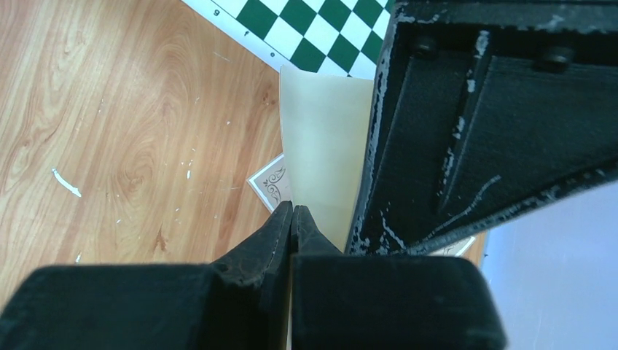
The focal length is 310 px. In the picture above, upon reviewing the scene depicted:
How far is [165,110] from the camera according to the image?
0.318m

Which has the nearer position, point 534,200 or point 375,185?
point 534,200

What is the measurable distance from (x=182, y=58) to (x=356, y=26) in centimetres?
22.7

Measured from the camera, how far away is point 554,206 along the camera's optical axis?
1.600ft

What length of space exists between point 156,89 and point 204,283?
32.6 cm

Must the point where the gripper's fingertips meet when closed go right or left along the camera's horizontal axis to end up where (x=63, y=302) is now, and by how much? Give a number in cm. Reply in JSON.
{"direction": "left", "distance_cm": 1.9}

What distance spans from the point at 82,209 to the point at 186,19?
0.215m

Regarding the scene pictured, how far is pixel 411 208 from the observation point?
0.311ft

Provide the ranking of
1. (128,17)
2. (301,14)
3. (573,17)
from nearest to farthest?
(573,17) → (128,17) → (301,14)

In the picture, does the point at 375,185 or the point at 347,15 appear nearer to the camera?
the point at 375,185

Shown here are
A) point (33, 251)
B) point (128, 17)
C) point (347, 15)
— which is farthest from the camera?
point (347, 15)

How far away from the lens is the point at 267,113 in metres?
0.365

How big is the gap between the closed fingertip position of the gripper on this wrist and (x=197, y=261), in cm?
23.1

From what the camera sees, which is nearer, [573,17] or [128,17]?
[573,17]

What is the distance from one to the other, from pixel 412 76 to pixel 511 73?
0.025 metres

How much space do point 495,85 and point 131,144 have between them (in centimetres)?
31.6

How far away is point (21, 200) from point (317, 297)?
0.347m

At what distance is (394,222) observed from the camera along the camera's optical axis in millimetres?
98

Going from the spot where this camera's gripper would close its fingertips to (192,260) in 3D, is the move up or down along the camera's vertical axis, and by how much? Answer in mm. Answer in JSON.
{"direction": "down", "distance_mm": 76}

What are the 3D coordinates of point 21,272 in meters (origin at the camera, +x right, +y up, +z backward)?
(-0.251, -0.087, -0.273)

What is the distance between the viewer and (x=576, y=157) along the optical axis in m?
0.073

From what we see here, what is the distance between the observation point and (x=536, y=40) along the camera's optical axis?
0.067 metres

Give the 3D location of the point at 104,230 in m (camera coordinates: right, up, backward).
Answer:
(-0.194, -0.055, -0.299)

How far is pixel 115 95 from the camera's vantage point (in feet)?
0.982

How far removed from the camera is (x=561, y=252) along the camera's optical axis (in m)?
0.463

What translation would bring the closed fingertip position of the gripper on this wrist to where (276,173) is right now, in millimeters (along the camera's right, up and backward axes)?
(-29, 18, -222)

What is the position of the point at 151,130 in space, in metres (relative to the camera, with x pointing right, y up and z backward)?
(-0.156, 0.043, -0.313)
